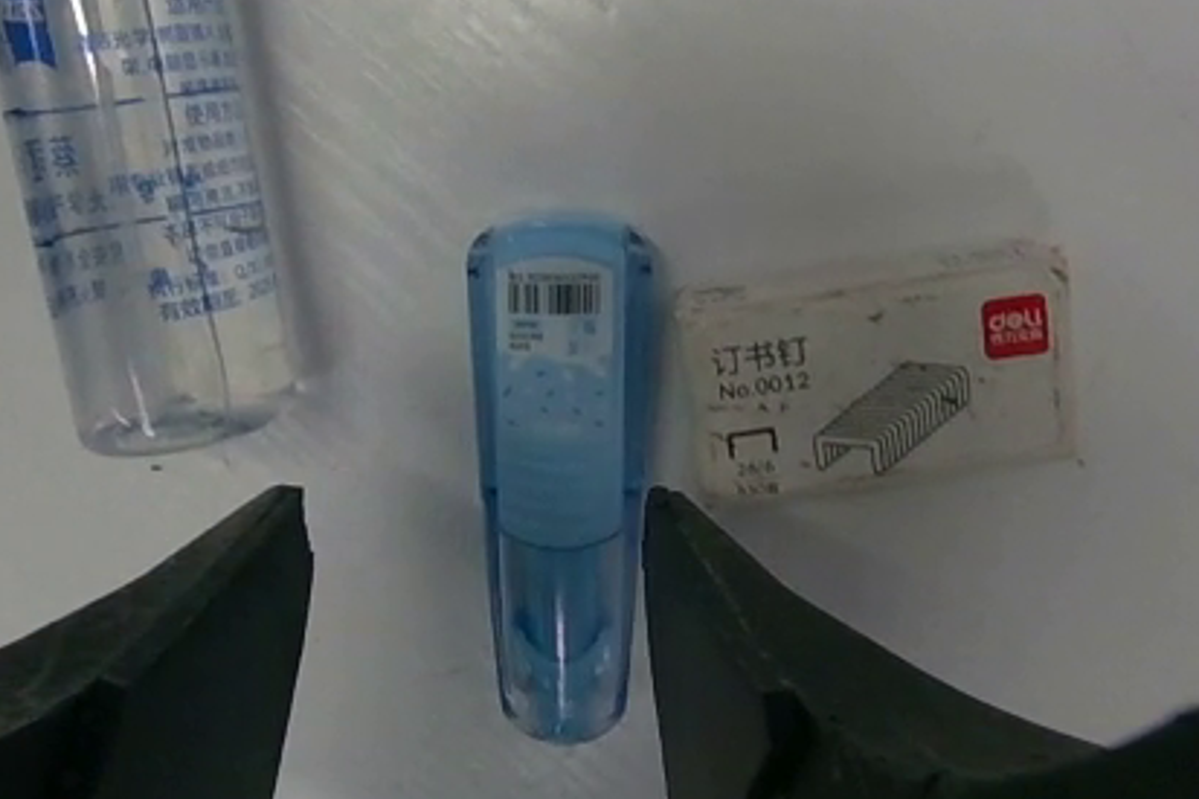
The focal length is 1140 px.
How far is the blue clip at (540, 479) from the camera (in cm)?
16.9
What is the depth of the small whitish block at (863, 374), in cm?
15.3
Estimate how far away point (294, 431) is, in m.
0.18
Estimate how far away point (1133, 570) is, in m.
0.18
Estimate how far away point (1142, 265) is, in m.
0.17
